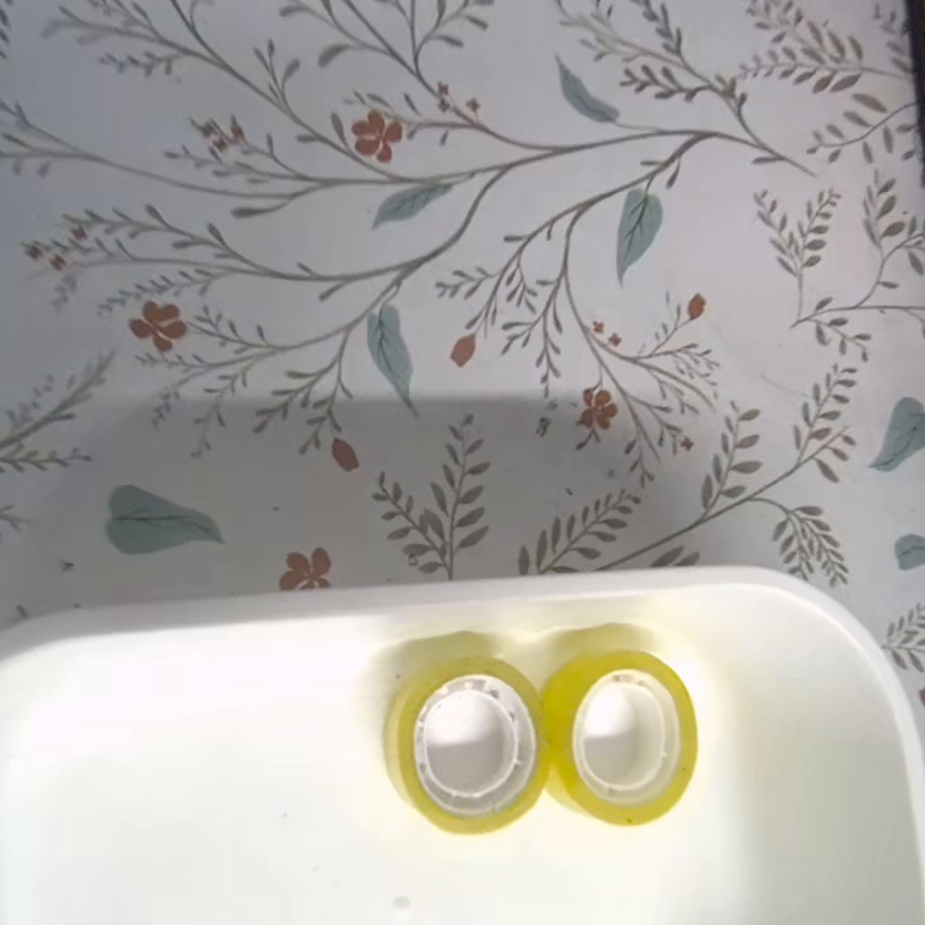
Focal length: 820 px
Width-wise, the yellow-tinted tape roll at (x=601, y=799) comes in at 46 mm.
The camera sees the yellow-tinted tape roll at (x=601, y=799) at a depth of 235 mm.
